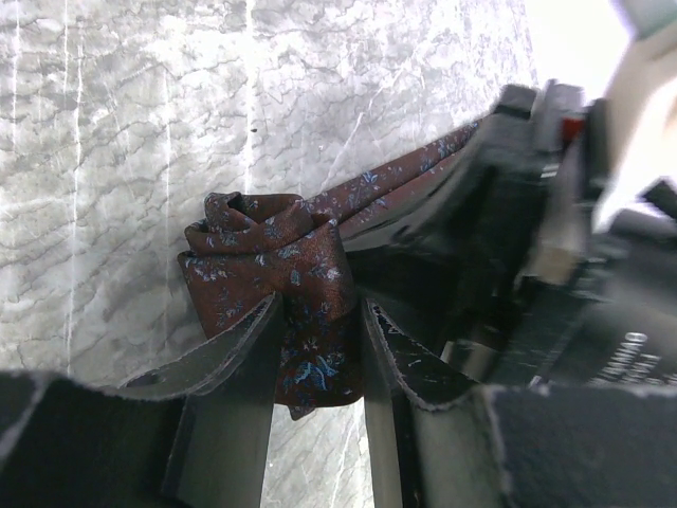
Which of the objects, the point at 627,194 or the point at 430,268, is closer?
the point at 627,194

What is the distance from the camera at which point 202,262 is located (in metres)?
0.151

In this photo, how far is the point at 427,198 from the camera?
0.441 ft

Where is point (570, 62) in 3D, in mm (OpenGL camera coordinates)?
(290, 240, -508)

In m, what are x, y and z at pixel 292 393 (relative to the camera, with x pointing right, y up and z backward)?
(-0.017, -0.051, -0.154)

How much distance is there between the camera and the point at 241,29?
20.7 cm

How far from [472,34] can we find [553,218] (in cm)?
36.4

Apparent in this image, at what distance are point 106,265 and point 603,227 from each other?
0.164 meters

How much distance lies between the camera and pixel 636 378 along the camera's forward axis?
0.346ft

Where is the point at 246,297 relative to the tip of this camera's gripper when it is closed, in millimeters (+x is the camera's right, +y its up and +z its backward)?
(-27, 3, 0)

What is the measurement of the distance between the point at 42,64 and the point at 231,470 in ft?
0.513

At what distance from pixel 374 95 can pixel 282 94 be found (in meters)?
0.079

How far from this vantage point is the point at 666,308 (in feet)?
0.325

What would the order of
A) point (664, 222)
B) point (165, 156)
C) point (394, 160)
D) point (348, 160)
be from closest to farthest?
point (664, 222) → point (165, 156) → point (348, 160) → point (394, 160)

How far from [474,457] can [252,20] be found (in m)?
0.231

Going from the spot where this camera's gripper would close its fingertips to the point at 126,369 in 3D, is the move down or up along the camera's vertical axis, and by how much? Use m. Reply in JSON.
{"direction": "down", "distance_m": 0.027}

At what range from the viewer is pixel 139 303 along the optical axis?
0.549 ft

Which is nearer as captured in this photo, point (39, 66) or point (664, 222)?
point (664, 222)

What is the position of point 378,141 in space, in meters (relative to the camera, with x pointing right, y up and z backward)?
(0.028, 0.077, -0.277)

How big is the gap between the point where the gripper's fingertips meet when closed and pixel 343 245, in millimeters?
24

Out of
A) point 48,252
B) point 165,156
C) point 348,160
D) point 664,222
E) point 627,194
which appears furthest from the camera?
point 348,160

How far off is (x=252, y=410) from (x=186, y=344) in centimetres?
9.4

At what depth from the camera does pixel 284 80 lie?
0.224 metres

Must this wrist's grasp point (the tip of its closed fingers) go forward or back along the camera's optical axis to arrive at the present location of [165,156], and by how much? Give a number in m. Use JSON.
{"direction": "forward", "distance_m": 0.028}

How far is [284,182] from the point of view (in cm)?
22.1

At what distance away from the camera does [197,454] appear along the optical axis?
6.2cm

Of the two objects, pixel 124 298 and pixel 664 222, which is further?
pixel 124 298
